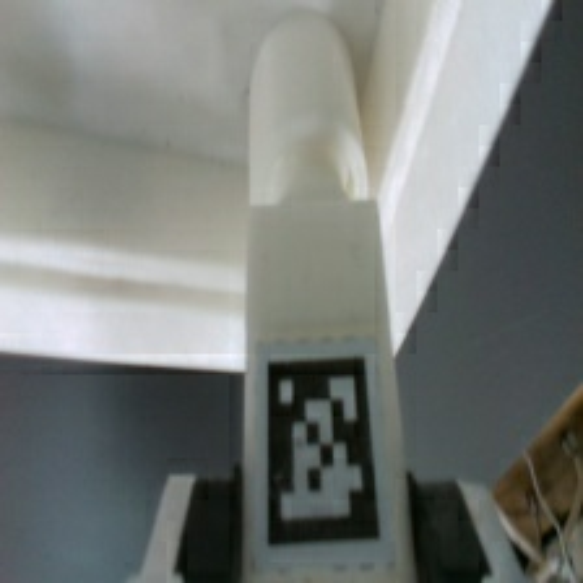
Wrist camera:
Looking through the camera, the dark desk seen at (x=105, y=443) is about 22.5 cm away.
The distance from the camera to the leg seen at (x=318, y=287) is 7.8 cm.
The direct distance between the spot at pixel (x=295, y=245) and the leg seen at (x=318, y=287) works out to 0.7 cm.
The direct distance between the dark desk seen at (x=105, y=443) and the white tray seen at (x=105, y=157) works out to 12.6 cm.
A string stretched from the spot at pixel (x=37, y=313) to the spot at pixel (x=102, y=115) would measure 4.0 cm.
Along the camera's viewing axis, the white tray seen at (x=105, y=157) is 13.0 cm out.
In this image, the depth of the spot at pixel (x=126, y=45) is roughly 11.9 cm.
